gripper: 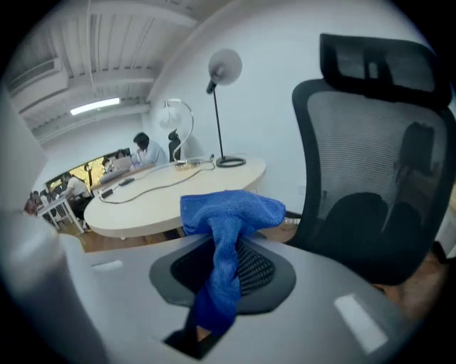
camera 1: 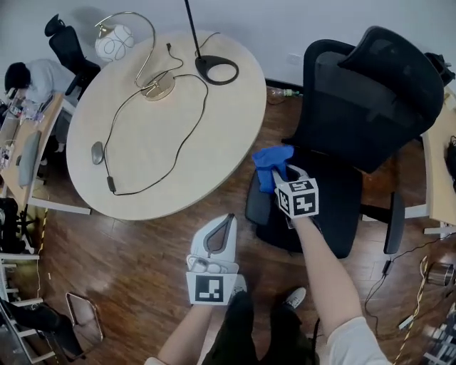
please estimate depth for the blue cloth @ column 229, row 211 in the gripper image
roughly 3.5 in

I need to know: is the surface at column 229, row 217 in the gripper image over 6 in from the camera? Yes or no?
no

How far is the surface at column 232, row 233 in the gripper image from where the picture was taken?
roughly 3.3 in

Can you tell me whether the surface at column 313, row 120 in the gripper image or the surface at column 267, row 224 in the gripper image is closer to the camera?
the surface at column 267, row 224 in the gripper image

